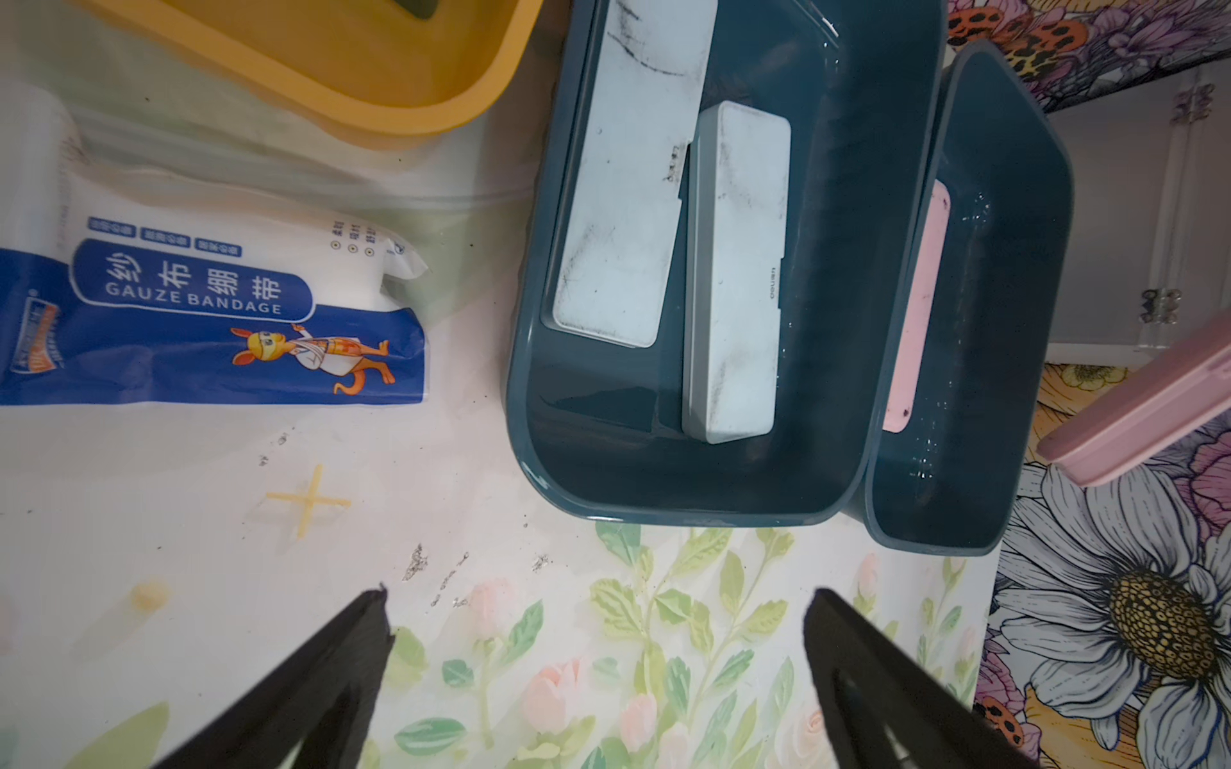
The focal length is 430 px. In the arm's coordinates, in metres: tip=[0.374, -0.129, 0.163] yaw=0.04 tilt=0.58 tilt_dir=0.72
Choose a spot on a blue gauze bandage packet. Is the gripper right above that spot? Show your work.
Blue gauze bandage packet: at (181, 289)
Spot straight below the gripper: (471, 442)
Error right in the image ≈ -0.099 m
Error up in the image ≈ 0.070 m
Image right, in the arm's axes = (cos(yaw), sin(yaw)) = (cos(0.04), sin(0.04)) = (0.999, 0.040)
Image up, in the arm's axes = (-sin(yaw), cos(yaw)) = (-0.040, 0.999)
Move = error right · image right + error up · image up = -0.099 · (0.999, 0.040) + 0.070 · (-0.040, 0.999) = (-0.102, 0.066) m
Goal = tip + move = (0.374, -0.129) + (-0.102, 0.066) = (0.272, -0.063) m
Distance to move = √((-0.102)² + 0.066²) = 0.121 m
Lined up (within 0.02 m)? 0.121 ≥ 0.02, so no
